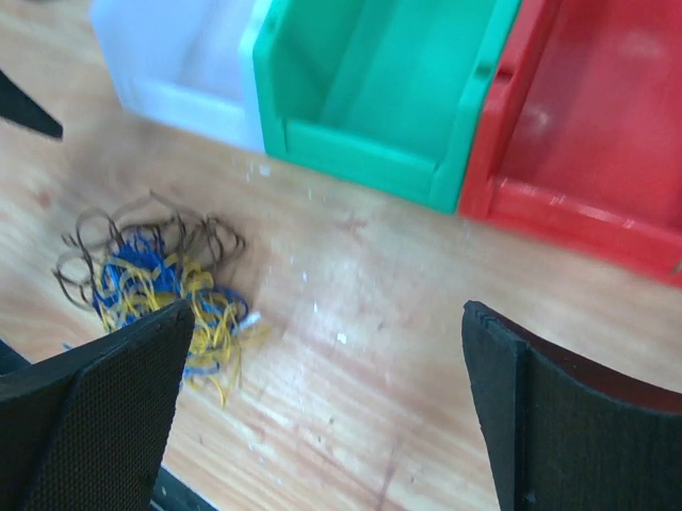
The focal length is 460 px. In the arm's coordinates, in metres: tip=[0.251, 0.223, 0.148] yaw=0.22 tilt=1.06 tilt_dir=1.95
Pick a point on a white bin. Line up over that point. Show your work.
White bin: at (176, 43)
Spot straight below the gripper: (398, 322)
Offset right in the image ≈ -0.155 m
Offset up in the image ≈ 0.200 m
Image right, in the arm's axes = (cos(yaw), sin(yaw)) = (cos(0.22), sin(0.22)) = (0.976, 0.218)
Image up, in the arm's axes = (-sin(yaw), cos(yaw)) = (-0.218, 0.976)
Move = offset right × image right + offset up × image up = -0.155 × (0.976, 0.218) + 0.200 × (-0.218, 0.976) = (-0.195, 0.161) m
Target = tip + move = (0.251, 0.223) + (-0.195, 0.161) = (0.056, 0.384) m
Length of the move = √((-0.195)² + 0.161²) = 0.253 m
Lined up to begin with (within 0.02 m)? 0.253 ≥ 0.02, so no
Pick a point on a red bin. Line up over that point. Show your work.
Red bin: at (637, 153)
Spot straight below the gripper: (398, 322)
Offset right in the image ≈ 0.135 m
Offset up in the image ≈ 0.091 m
Image right, in the arm's axes = (cos(yaw), sin(yaw)) = (cos(0.22), sin(0.22)) = (0.976, 0.218)
Image up, in the arm's axes = (-sin(yaw), cos(yaw)) = (-0.218, 0.976)
Move = offset right × image right + offset up × image up = 0.135 × (0.976, 0.218) + 0.091 × (-0.218, 0.976) = (0.112, 0.118) m
Target = tip + move = (0.251, 0.223) + (0.112, 0.118) = (0.363, 0.341) m
Length of the move = √(0.112² + 0.118²) = 0.163 m
Lined up to begin with (within 0.02 m)? 0.163 ≥ 0.02, so no
